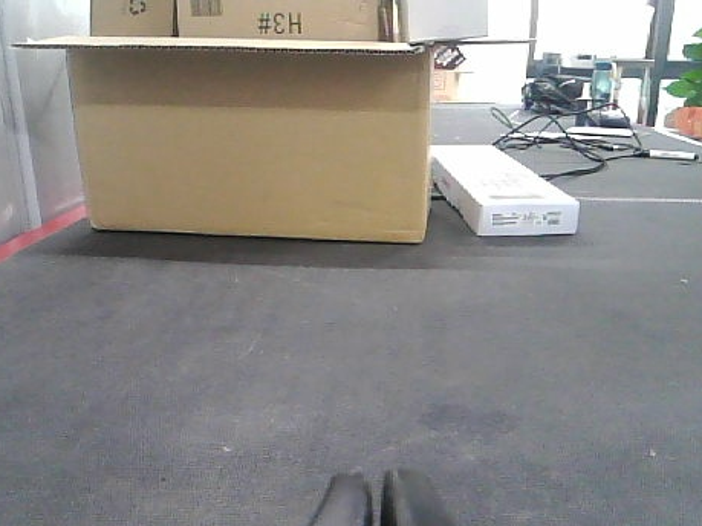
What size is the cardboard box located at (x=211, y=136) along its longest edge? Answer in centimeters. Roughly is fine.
Maybe 45 cm.
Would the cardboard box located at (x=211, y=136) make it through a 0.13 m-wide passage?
no
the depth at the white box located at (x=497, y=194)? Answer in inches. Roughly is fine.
About 42 in.
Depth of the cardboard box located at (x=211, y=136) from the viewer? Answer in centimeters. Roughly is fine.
Looks like 96 cm.
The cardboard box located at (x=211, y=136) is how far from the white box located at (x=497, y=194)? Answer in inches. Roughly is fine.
16 in or so.
